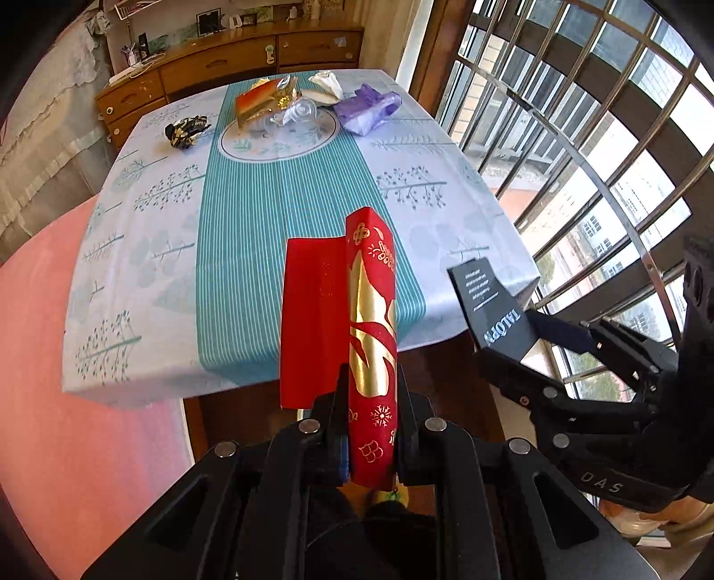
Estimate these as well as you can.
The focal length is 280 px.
**Question:** Depth to the spot at pixel (x=395, y=221), please. Give it in cm.
**Answer:** ~31.9 cm

**Question:** What is the distance between the camera and the spot at pixel (x=280, y=83)? Give it in cm.
**Answer:** ~30.9 cm

**Question:** Tell me the distance between the camera and the spot at pixel (x=376, y=485). Give it in cm.
**Answer:** ~7.2 cm

**Question:** Estimate the camera's range to the spot at pixel (x=483, y=270). Give it in cm.
**Answer:** ~17.0 cm

**Question:** From where this photo was taken, how far away is the spot at pixel (x=266, y=96)? Give it in cm.
**Answer:** ~33.4 cm

**Question:** the spot at pixel (x=505, y=147) vs the spot at pixel (x=459, y=84), which is further away
**Answer:** the spot at pixel (x=505, y=147)

